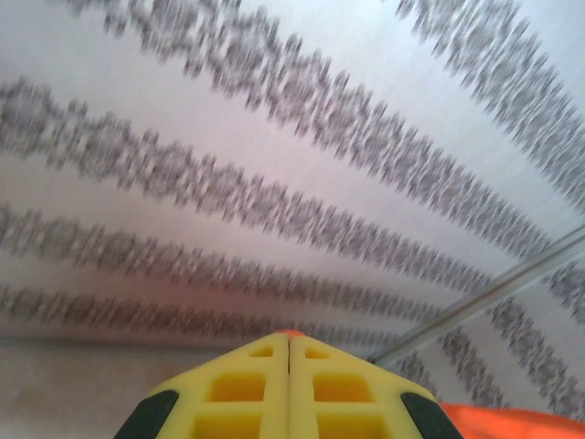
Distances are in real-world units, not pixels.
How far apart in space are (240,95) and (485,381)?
0.804 m

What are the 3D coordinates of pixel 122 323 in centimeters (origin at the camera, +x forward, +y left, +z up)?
(53.1, 24.4, -15.0)

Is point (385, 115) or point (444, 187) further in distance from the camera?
point (444, 187)

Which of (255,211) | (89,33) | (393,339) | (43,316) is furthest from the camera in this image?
(393,339)

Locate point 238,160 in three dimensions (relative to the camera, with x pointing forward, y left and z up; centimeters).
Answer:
(36.4, 4.9, 6.3)

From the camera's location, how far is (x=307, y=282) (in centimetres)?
58.9

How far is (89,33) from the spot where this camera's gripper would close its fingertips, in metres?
0.263

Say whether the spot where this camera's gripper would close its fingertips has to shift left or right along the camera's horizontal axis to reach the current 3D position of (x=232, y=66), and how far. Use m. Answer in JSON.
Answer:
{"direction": "left", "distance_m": 0.044}

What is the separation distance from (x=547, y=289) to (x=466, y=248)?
0.243 meters

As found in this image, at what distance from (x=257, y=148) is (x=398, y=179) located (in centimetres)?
19.7

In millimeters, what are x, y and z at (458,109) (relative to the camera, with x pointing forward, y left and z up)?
(391, -189, 124)

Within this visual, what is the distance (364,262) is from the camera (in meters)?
0.588

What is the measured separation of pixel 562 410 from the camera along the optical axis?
26.33 inches

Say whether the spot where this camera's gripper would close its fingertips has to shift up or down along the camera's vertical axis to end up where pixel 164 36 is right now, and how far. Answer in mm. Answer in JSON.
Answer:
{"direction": "up", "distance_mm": 170}

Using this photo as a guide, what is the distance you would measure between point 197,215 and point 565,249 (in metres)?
0.724

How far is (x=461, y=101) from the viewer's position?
384 millimetres

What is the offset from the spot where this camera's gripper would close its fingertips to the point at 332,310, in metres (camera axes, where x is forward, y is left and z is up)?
(0.601, -0.088, -0.135)

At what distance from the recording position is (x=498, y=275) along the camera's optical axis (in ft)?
2.568

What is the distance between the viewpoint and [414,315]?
0.835 metres

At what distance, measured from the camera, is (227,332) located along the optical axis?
645 mm

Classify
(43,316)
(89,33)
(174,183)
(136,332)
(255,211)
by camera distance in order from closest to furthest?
(89,33) < (174,183) < (255,211) < (43,316) < (136,332)

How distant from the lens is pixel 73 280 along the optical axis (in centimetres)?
43.2

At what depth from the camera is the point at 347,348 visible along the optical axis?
0.886 meters

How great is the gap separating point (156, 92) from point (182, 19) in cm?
6.1

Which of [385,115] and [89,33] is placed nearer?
[89,33]

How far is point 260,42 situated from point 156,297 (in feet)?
1.217

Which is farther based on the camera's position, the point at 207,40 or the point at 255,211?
the point at 255,211
